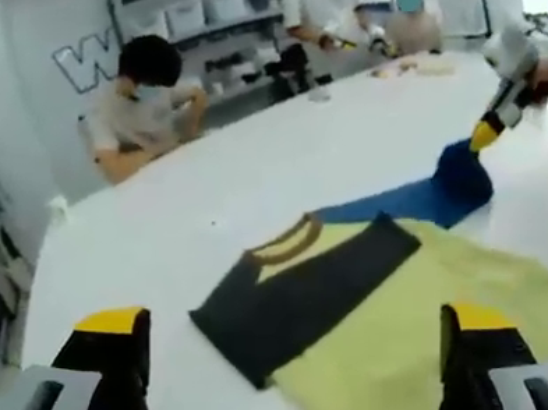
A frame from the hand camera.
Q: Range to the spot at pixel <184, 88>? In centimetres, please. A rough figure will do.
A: Its depth is about 109 cm.
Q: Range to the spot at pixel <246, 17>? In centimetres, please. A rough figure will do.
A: Its depth is about 199 cm.
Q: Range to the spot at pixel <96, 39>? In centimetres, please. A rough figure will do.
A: Its depth is about 196 cm.
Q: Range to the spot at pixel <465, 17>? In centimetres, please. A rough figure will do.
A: Its depth is about 297 cm.
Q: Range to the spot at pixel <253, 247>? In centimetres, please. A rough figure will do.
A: Its depth is about 48 cm.
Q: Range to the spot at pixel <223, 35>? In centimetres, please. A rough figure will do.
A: Its depth is about 255 cm.
